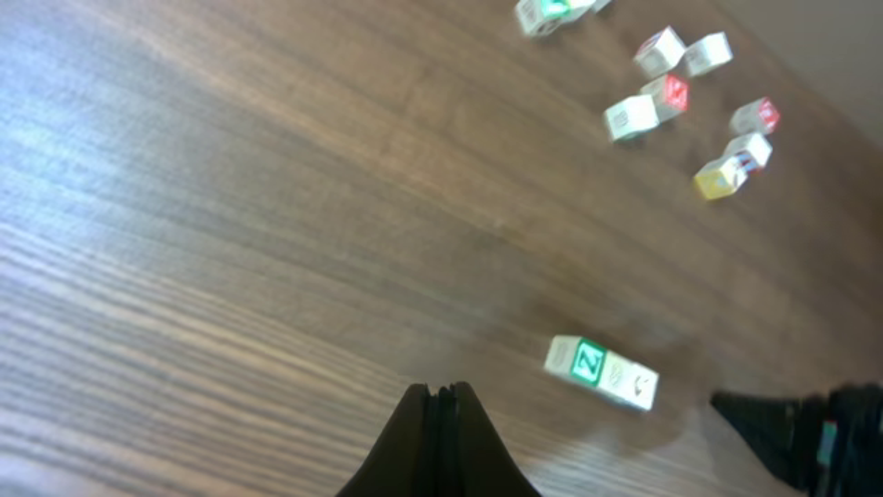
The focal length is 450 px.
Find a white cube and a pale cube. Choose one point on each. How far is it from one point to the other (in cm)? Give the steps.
White cube: pixel (660, 53), depth ≈ 42.2 cm
Pale cube: pixel (629, 118), depth ≈ 39.4 cm
Gap across the image ≈ 8.2 cm
Depth gap = 42.2 - 39.4 = 2.8 cm
Distance = √(gap across the image² + depth gap²) = √(8.2² + 2.8²) = 8.7 cm
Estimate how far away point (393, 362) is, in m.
0.30
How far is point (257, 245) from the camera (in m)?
0.28
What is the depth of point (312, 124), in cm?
30.4
